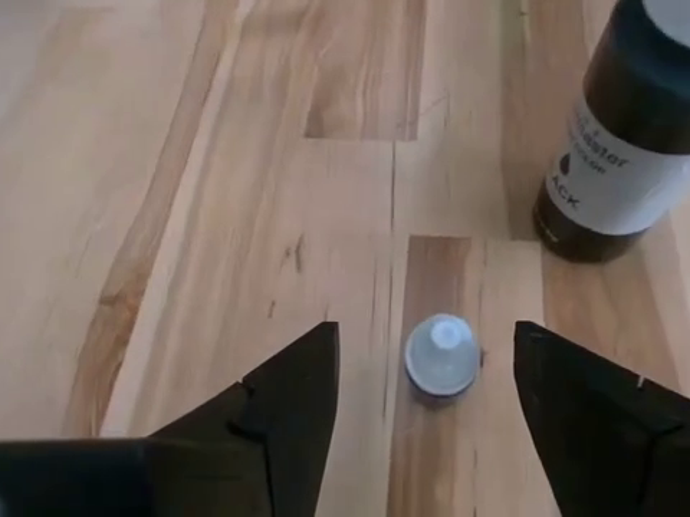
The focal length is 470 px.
**How far would I have to move to get from the tiny food coloring bottle at (634,137) to the spot at pixel (204,247) in a straight line in centimetres? Round it. Leave out the unit.**
13

**what depth is the spot at pixel (115,358) at
Report lengths in centimetres. Round it. Leave out the unit.**
15

**What depth does the camera see the tiny food coloring bottle at (634,137) at in centimetres? Round it. Leave out the unit.**
9

**What's the camera's distance to the taller black-labelled bottle at (667,117) in centimetres? Round it. Leave out the unit.**
9

